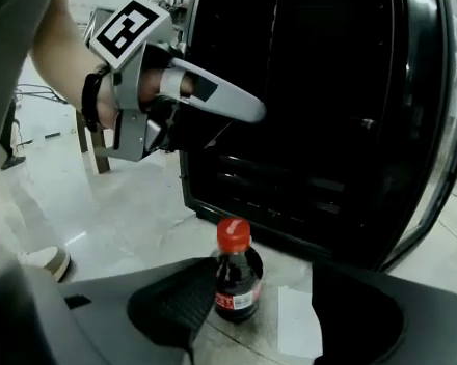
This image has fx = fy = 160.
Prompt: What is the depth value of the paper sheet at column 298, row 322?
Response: about 165 mm

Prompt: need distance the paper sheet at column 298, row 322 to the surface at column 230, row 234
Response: about 188 mm

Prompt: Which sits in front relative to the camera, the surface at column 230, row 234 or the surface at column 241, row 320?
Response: the surface at column 230, row 234

